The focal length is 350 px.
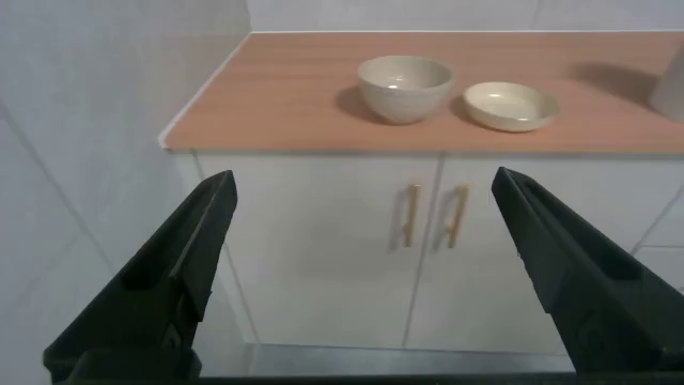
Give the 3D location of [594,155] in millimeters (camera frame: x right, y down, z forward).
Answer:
(342, -54, 461)

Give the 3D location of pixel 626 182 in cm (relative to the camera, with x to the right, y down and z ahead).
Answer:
(40.5, -1.9, 48.3)

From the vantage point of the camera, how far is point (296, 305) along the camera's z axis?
791 mm

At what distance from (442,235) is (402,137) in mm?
199

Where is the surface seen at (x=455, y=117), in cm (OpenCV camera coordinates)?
(17.4, -11.9, 52.2)

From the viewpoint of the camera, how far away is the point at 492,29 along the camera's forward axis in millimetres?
849

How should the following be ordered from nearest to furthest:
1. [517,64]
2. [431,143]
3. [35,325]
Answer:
[35,325] < [431,143] < [517,64]

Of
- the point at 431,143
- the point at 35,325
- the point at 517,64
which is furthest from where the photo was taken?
the point at 517,64

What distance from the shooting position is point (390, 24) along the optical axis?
2.809ft

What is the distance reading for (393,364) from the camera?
36.61 inches

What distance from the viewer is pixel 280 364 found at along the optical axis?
932 millimetres

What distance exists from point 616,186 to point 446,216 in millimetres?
239

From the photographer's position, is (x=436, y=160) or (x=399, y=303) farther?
(x=399, y=303)

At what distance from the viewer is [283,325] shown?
87.1 cm

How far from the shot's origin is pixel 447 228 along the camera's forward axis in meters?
0.562

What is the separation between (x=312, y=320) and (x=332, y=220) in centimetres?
38.7

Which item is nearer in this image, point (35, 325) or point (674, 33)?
point (35, 325)

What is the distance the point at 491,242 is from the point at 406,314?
0.305 metres

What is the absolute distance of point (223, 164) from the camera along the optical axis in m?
0.492

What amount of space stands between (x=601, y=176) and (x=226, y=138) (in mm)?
522

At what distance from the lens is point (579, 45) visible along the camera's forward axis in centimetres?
79.2

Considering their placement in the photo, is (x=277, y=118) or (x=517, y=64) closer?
(x=277, y=118)

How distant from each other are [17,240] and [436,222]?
49.8cm
